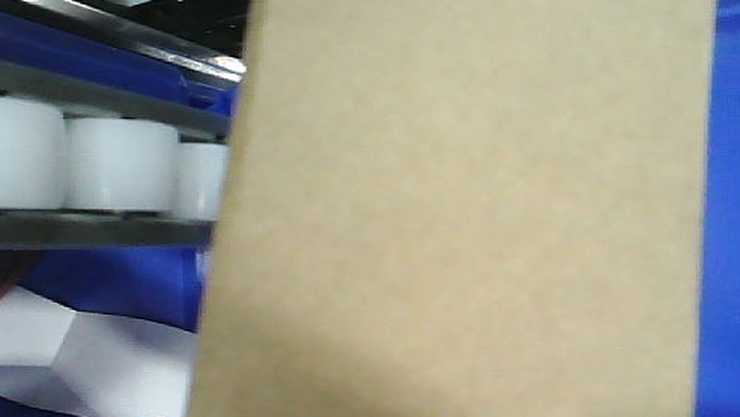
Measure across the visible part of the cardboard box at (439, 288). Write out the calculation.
Actual size ≈ 5.2 cm
Opposite edges: (210, 276), (698, 303)
Size in pixels = √((698 - 210)² + (303 - 276)²) = 489 px
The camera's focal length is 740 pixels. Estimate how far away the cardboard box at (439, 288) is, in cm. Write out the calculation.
Depth = focal length · actual size / size in pixels = 740 · 5.2 / 489 = 7.9 cm
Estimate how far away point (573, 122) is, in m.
0.080
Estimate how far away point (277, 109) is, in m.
0.084
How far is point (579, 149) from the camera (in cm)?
8.0
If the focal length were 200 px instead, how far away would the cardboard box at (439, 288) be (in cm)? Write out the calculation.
Depth = focal length · actual size / size in pixels = 200 · 5.2 / 489 = 2.1 cm
